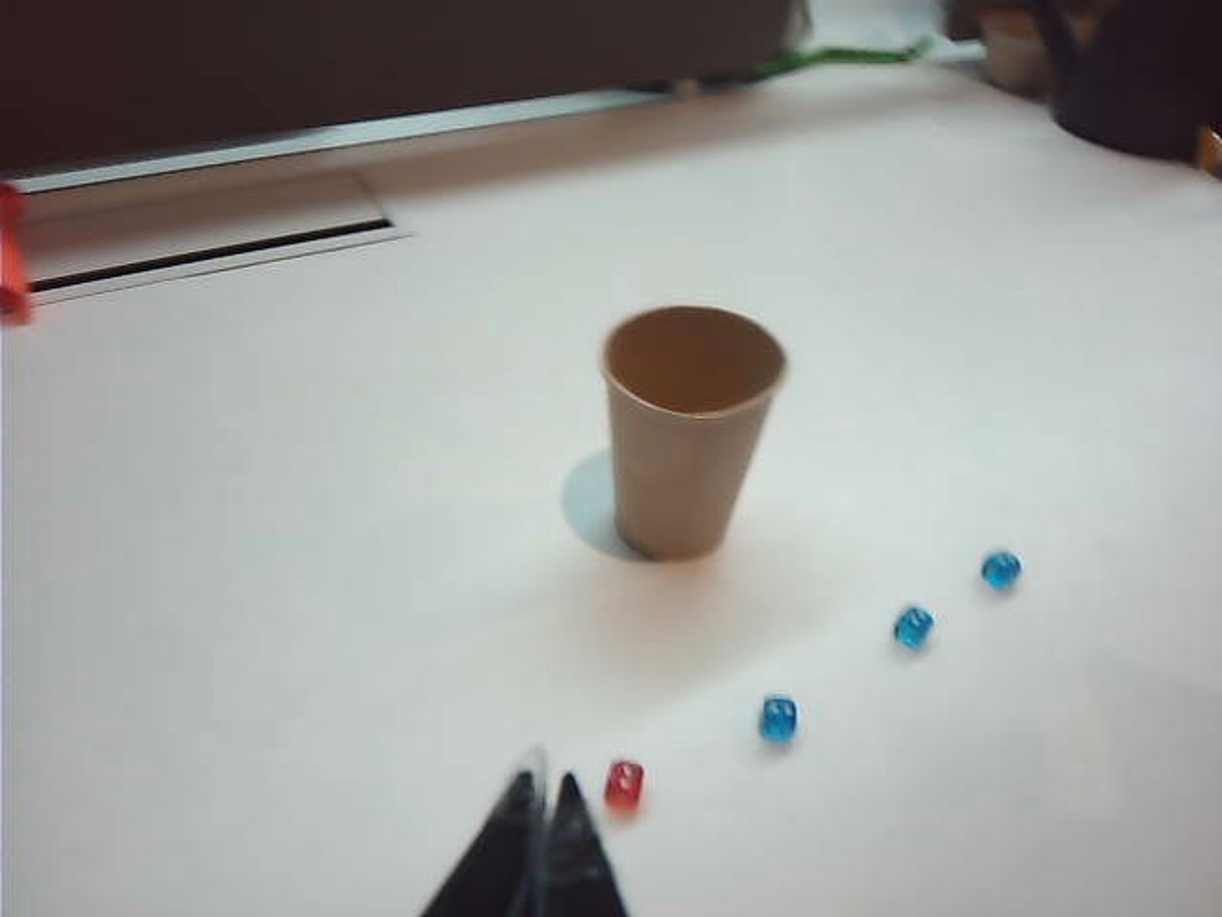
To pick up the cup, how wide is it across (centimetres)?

6.1 cm

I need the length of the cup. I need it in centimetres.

10.8 cm

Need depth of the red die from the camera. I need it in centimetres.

28.7 cm

